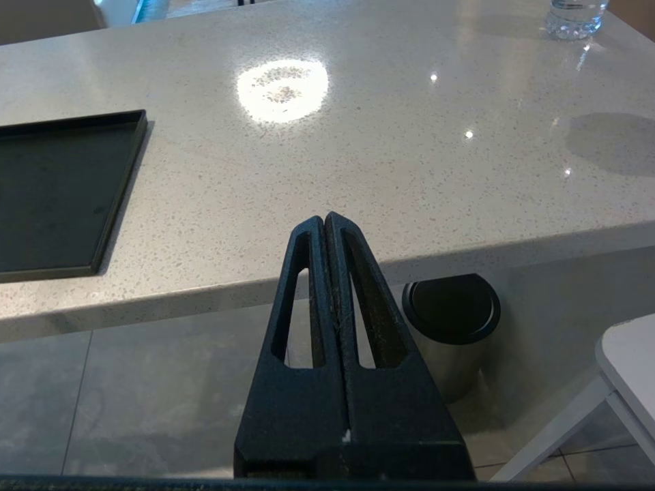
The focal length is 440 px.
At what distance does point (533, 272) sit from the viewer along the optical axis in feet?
2.735

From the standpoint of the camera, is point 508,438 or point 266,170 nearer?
point 266,170

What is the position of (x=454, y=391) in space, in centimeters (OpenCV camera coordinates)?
(29.8, 34.7, 105.2)

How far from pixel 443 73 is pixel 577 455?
36.08 inches

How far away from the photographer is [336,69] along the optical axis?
0.574 meters

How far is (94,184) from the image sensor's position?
1.462 feet

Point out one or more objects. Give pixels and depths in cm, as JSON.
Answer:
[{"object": "brushed-steel cylinder bin", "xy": [450, 331], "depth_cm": 89.5}]

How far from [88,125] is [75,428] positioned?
2.961 feet

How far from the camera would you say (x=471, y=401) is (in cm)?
109.0

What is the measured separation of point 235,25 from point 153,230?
44.1cm

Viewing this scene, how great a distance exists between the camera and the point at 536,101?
19.93 inches

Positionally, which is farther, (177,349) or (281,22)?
(177,349)

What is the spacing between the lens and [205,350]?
3.913 feet

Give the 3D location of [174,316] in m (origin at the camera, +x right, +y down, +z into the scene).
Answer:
(-0.133, 0.063, 0.370)

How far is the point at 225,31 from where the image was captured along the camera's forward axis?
2.228ft

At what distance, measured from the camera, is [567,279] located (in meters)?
0.744

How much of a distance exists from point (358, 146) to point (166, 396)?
3.070 feet
